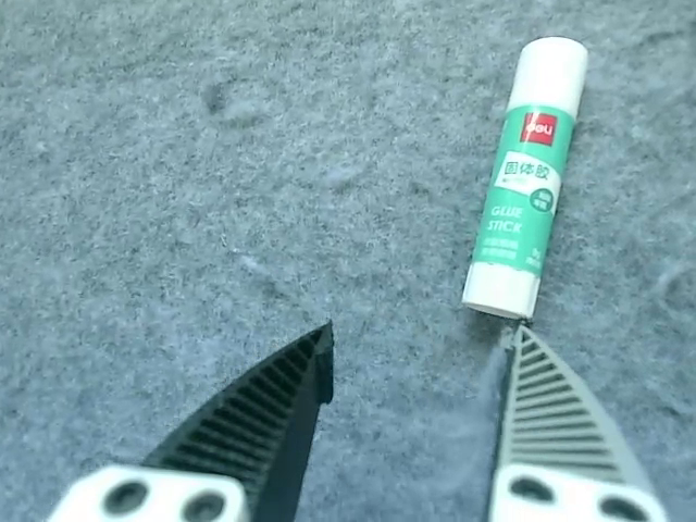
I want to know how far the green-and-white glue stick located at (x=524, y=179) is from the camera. 137 mm.
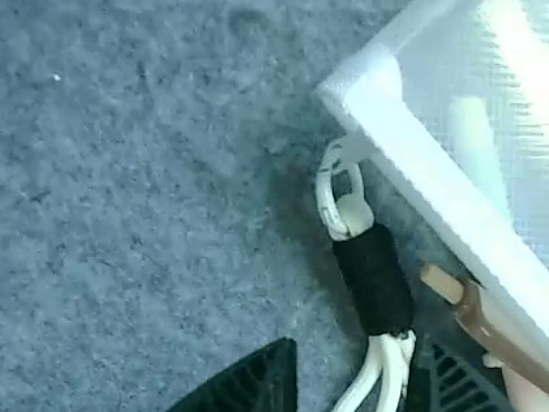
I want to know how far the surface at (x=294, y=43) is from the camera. 170 mm.
